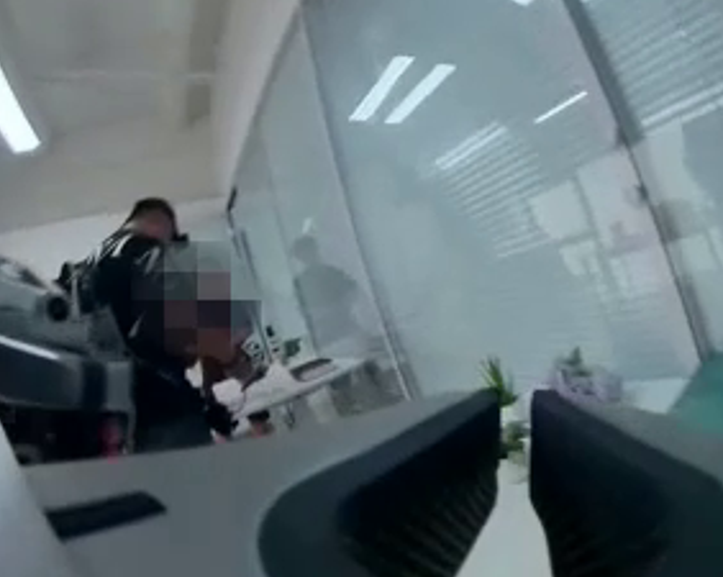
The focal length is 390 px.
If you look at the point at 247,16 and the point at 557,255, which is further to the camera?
the point at 247,16

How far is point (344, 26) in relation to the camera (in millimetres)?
1267

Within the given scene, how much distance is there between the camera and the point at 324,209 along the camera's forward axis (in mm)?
1764

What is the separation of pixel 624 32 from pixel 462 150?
485 millimetres

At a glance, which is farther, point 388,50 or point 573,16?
point 388,50

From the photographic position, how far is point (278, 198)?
2.400 meters

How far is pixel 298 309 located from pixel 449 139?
179.4 centimetres

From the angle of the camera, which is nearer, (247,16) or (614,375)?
(614,375)

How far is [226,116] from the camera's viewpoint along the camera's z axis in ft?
10.877

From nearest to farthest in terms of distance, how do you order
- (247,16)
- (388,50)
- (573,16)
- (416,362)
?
(573,16) < (388,50) < (416,362) < (247,16)

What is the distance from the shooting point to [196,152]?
4566 millimetres

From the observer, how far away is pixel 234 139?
10.537 ft

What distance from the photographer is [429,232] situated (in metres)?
1.108

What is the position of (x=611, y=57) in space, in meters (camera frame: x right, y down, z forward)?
(0.399, -0.386, 0.476)

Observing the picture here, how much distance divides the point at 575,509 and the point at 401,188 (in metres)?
1.156

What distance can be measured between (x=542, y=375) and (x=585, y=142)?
0.567m

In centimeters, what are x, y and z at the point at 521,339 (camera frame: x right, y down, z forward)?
(37.4, 13.7, 89.5)

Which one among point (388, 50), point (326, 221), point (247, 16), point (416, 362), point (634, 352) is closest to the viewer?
point (634, 352)

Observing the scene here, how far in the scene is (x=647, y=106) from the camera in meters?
0.452

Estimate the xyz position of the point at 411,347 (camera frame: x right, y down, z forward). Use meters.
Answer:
(0.171, 0.212, 1.423)

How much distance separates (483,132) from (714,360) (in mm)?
671

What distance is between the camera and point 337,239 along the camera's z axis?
171.4 centimetres

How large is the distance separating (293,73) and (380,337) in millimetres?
1301
